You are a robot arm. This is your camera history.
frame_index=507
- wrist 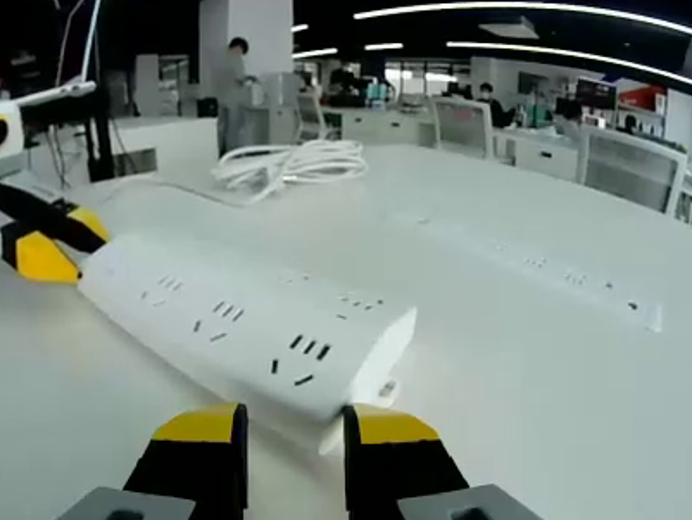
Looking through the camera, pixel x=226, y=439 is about 84 mm away.
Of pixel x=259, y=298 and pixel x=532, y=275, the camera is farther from pixel x=532, y=275.
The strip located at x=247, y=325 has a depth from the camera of 163 mm.
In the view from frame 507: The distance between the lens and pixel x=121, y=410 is 134 mm.
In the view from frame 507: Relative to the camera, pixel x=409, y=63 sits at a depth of 4857 mm.
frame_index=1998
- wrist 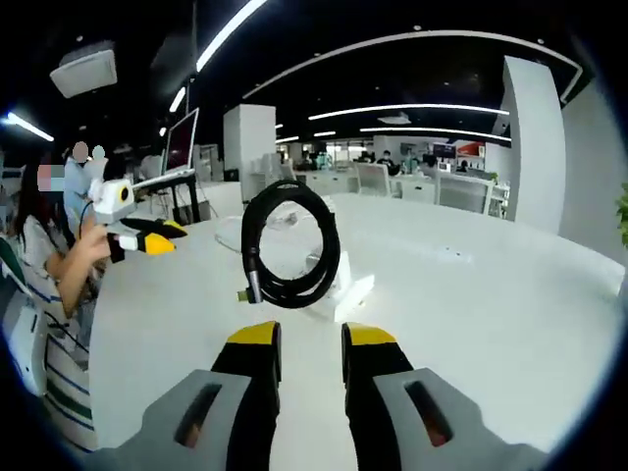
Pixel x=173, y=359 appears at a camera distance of 145 mm.
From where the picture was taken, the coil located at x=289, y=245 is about 443 mm away.
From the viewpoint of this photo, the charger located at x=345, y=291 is 228 mm away.
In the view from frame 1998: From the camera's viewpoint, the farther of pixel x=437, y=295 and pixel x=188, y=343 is pixel x=437, y=295.
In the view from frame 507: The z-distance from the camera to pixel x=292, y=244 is 314 mm.
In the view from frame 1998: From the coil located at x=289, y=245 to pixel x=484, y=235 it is 606 mm.
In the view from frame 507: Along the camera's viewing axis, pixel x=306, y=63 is 4956 mm out.
